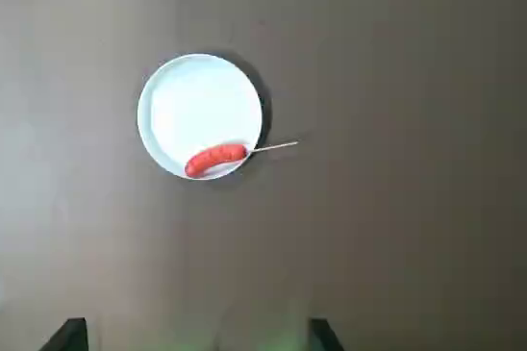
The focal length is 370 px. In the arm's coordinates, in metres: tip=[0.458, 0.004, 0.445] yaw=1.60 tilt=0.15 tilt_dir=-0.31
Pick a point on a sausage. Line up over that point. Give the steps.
Sausage: pixel (229, 152)
Spot straight below the gripper: (230, 156)
Offset right in the image ≈ -0.001 m
Offset up in the image ≈ 0.006 m
Image right, in the arm's axes = (cos(yaw), sin(yaw)) = (cos(1.60), sin(1.60)) = (-0.029, 1.000)
Image up, in the arm's axes = (-sin(yaw), cos(yaw)) = (-1.000, -0.029)
Move = offset right * image right + offset up * image up = -0.001 * (-0.029, 1.000) + 0.006 * (-1.000, -0.029) = (-0.006, -0.001) m
Target = tip + move = (0.458, 0.004) + (-0.006, -0.001) = (0.452, 0.003) m
Distance to move = sqrt((-0.006)^2 + (-0.001)^2) = 0.006 m
Already lined up (within 0.02 m)? 0.006 < 0.02, so yes
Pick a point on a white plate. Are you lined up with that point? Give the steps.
White plate: pixel (198, 104)
Spot straight below the gripper: (230, 156)
Offset right in the image ≈ -0.048 m
Offset up in the image ≈ 0.075 m
Image right, in the arm's axes = (cos(yaw), sin(yaw)) = (cos(1.60), sin(1.60)) = (-0.029, 1.000)
Image up, in the arm's axes = (-sin(yaw), cos(yaw)) = (-1.000, -0.029)
Move = offset right * image right + offset up * image up = -0.048 * (-0.029, 1.000) + 0.075 * (-1.000, -0.029) = (-0.074, -0.050) m
Target = tip + move = (0.458, 0.004) + (-0.074, -0.050) = (0.384, -0.046) m
Distance to move = sqrt((-0.074)^2 + (-0.050)^2) = 0.089 m
Lined up (within 0.02 m)? 0.089 >= 0.02, so no
